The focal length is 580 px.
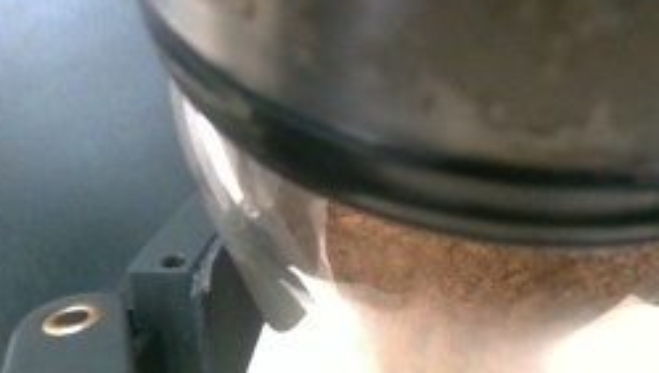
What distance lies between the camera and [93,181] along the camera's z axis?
213mm

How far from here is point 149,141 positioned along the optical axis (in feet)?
0.725

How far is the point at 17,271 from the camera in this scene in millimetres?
194

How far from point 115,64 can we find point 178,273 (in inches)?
7.56

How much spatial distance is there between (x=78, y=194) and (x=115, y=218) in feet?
0.058

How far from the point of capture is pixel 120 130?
224mm

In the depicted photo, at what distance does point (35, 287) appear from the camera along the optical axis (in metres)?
0.191

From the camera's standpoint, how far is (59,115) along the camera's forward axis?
0.230 meters

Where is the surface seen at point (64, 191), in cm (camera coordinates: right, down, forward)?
(-9.1, 0.2, 21.1)

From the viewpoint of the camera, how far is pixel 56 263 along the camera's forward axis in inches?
7.68

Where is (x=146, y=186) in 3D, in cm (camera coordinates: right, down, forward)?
(-6.3, 0.0, 21.0)

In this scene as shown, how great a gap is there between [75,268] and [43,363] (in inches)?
5.49

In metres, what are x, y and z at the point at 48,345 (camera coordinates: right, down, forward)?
(-0.030, 0.017, 0.066)

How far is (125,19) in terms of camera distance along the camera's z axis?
25.7cm

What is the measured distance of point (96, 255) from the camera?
19.6cm
